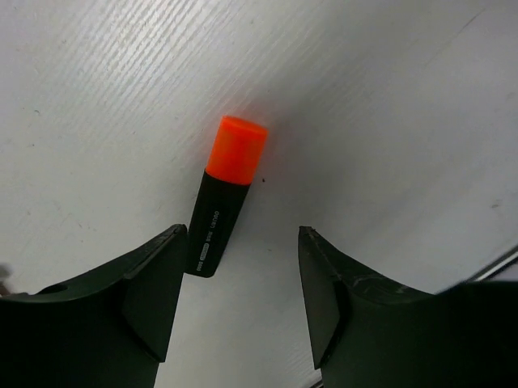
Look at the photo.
The approach depth from the fingertips to the orange-capped marker near (238, 147) is about 46 mm.
The arm's lateral step to align the jaws with the orange-capped marker near (238, 147) is 3 mm to the left.
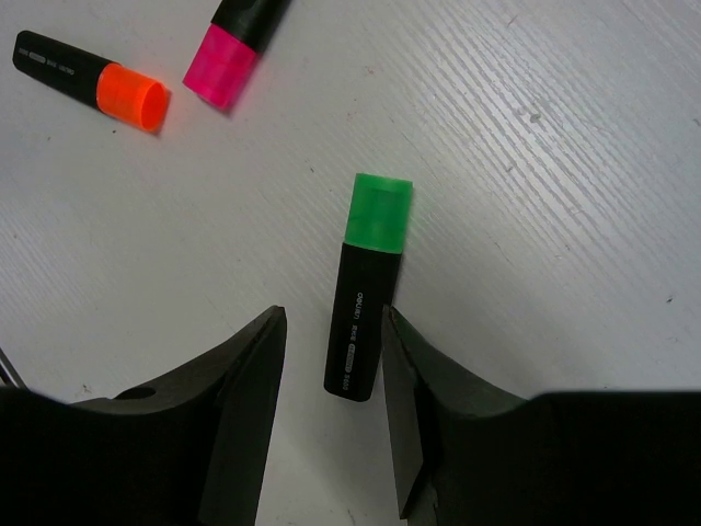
The approach depth from the fingertips to the pink-capped marker near (239, 32) is about 131 mm.
The arm's lateral step to align the jaws with the pink-capped marker near (239, 32) is 47 mm to the left.
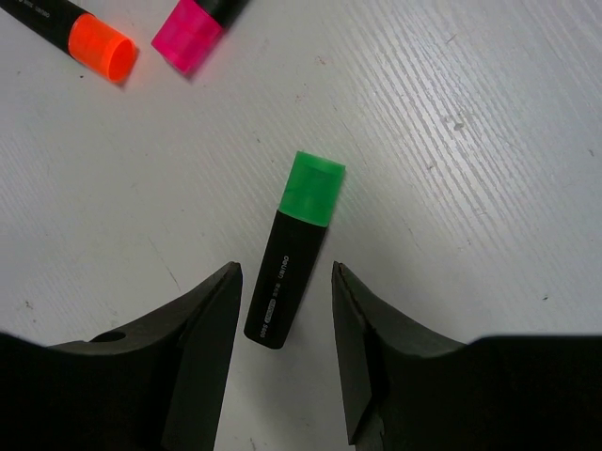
The approach depth from the fingertips to the orange-capped marker near (59, 21) is about 144 mm.
The arm's lateral step to align the jaws with the orange-capped marker near (59, 21) is 134 mm to the left.
